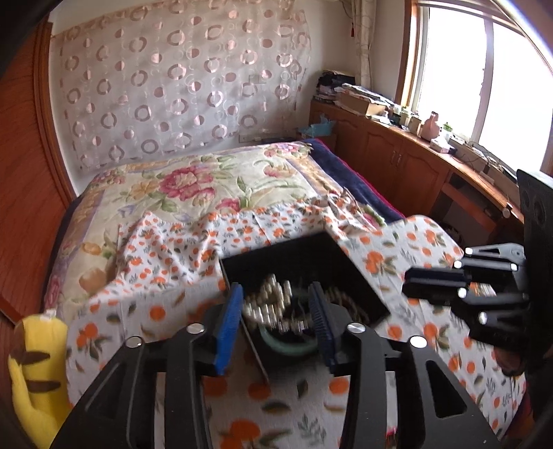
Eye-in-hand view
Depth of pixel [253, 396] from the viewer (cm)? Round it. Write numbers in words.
sixteen centimetres
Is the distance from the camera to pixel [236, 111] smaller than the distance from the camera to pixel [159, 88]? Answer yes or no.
no
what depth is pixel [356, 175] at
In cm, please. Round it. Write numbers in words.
one hundred six centimetres
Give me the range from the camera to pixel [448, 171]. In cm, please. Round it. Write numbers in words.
ninety centimetres
